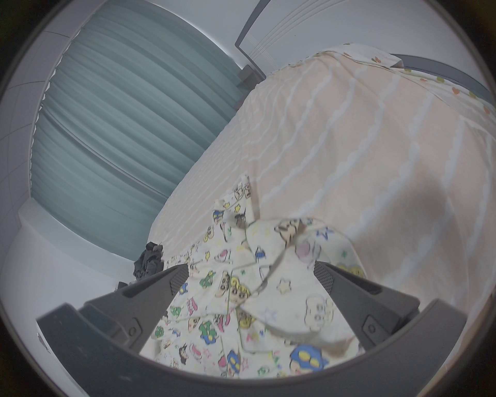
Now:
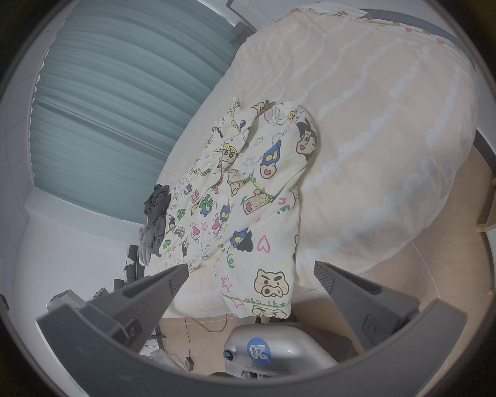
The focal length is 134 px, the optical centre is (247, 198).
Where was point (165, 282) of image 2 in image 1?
on the gripper
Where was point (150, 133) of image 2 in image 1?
[149, 173]
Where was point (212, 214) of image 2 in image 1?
[216, 348]
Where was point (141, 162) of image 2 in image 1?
[138, 200]
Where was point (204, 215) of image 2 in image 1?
[206, 343]
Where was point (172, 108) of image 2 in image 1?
[173, 150]
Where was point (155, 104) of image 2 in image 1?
[156, 144]
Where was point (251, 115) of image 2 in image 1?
[274, 244]
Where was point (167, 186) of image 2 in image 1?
[160, 247]
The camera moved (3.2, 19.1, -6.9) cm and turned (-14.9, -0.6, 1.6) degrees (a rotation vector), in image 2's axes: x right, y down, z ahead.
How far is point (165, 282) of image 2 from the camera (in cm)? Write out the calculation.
Match in image 1: it moves with the camera, so can't triangulate
Depth ≈ 6.1 cm
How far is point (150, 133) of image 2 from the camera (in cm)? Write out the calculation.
Match in image 1: (149, 173)
Lens distortion: too large to triangulate
Depth ≈ 129.0 cm
